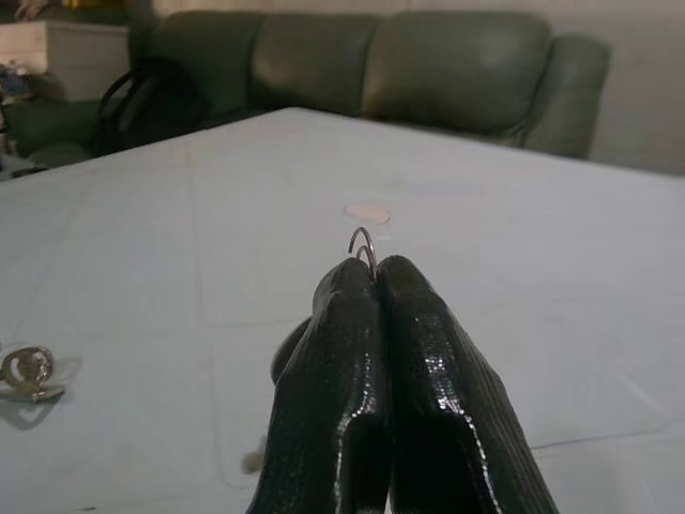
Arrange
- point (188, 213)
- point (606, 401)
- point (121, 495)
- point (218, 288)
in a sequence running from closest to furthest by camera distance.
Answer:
point (121, 495), point (606, 401), point (218, 288), point (188, 213)

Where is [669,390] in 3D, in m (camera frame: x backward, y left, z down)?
(-0.221, -0.171, 0.073)

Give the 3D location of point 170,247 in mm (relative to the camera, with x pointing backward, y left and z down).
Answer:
(-335, 132, -2)

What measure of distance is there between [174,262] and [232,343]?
4.16 inches

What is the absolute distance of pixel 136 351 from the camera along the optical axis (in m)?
0.229

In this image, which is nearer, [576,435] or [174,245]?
[576,435]

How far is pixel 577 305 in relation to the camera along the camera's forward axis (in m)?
0.289

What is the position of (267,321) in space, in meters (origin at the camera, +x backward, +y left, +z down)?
(-0.258, 0.044, 0.043)

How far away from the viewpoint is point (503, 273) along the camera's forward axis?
1.061 feet

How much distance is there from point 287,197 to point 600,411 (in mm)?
326

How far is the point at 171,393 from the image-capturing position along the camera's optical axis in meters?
0.205

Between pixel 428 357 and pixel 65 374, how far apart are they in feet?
0.700

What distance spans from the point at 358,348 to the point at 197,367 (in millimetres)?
182

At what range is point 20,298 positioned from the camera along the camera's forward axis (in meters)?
0.265

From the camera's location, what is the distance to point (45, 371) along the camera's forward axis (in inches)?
8.29

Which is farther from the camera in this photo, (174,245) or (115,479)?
(174,245)

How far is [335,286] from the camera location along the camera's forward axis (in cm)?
8.0

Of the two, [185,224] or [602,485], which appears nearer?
[602,485]

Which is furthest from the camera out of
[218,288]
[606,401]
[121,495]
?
[218,288]

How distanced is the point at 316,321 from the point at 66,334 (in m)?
0.224

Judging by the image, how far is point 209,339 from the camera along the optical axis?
9.51 inches

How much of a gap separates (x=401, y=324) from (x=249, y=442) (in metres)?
0.143

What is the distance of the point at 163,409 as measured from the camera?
0.644 ft
